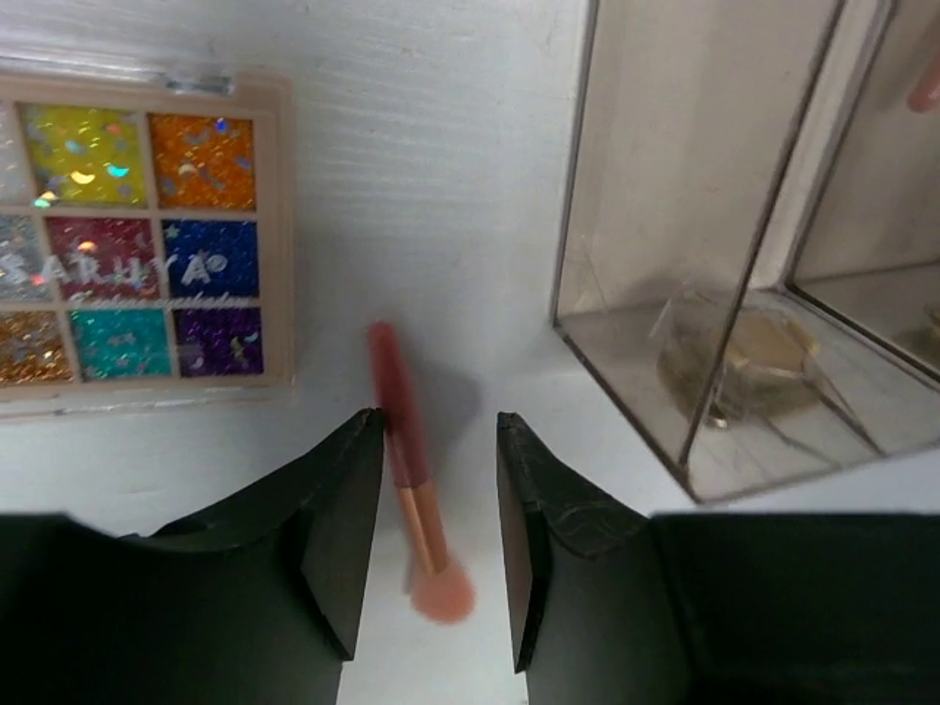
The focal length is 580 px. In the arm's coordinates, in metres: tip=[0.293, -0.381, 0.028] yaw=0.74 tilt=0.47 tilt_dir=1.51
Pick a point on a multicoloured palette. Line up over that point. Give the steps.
Multicoloured palette: at (132, 243)
Going straight down, the gripper lands at: (425, 398)
Offset right in the picture ≈ -0.058 m
Offset up in the picture ≈ 0.054 m
Picture right, in the arm's axes = (cos(yaw), sin(yaw)) = (cos(0.74), sin(0.74)) = (0.738, 0.674)
Picture up, in the arm's axes = (-sin(yaw), cos(yaw)) = (-0.674, 0.738)
Move = offset right · picture right + offset up · picture up = -0.058 · (0.738, 0.674) + 0.054 · (-0.674, 0.738) = (-0.079, 0.001) m
New position = tip + move = (0.293, -0.381) + (-0.079, 0.001) = (0.214, -0.380) m
Distance to move = √((-0.079)² + 0.001²) = 0.079 m
Lined up before moving (within 0.02 m)? 0.079 ≥ 0.02, so no
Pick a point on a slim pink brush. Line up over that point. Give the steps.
Slim pink brush: at (406, 470)
Going straight down, the gripper lands at: (425, 398)
Offset right in the picture ≈ -0.008 m
Offset up in the picture ≈ -0.022 m
Picture right, in the arm's axes = (cos(yaw), sin(yaw)) = (cos(0.74), sin(0.74)) = (0.738, 0.674)
Picture up, in the arm's axes = (-sin(yaw), cos(yaw)) = (-0.674, 0.738)
Move = offset right · picture right + offset up · picture up = -0.008 · (0.738, 0.674) + (-0.022) · (-0.674, 0.738) = (0.009, -0.022) m
New position = tip + move = (0.293, -0.381) + (0.009, -0.022) = (0.302, -0.403) m
Distance to move = √(0.009² + (-0.022)²) = 0.024 m
Lined up before moving (within 0.02 m)? 0.024 ≥ 0.02, so no
